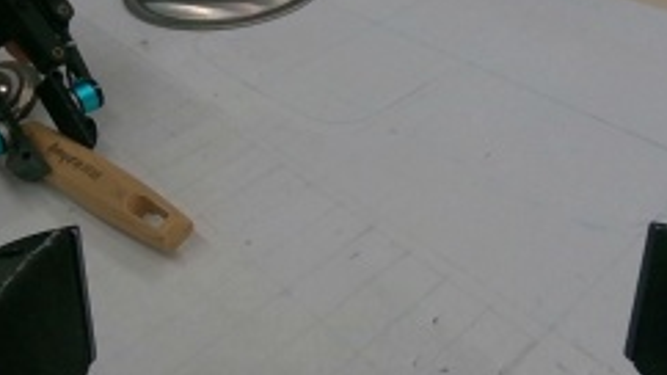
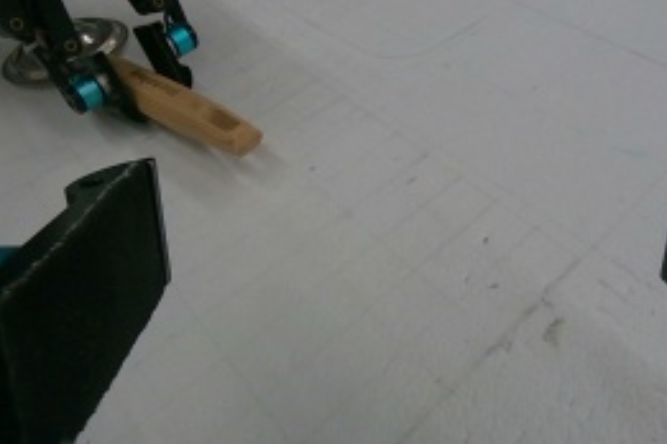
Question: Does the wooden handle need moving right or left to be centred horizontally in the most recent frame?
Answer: right

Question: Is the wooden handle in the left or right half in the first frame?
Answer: left

